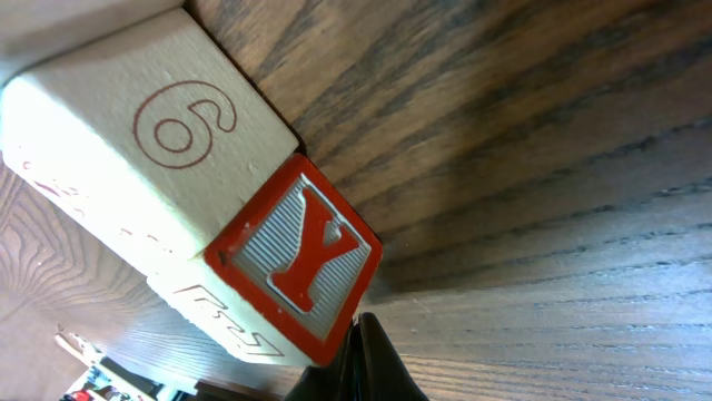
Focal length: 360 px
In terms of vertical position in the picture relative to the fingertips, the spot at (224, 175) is further up.
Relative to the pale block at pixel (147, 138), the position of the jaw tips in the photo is lower.
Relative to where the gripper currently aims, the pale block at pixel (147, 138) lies 3.0 centimeters to the left and 5.7 centimeters up.
